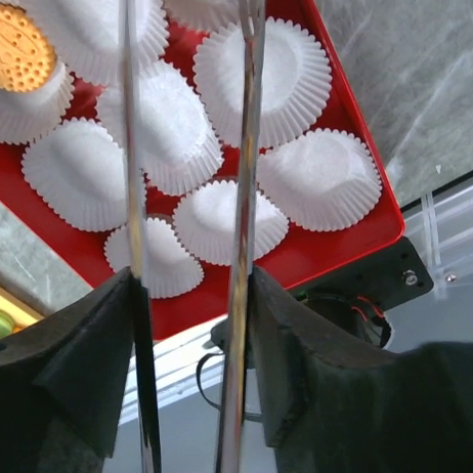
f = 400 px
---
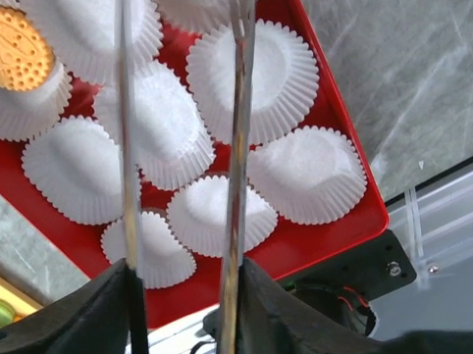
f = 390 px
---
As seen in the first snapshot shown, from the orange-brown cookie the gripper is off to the right.
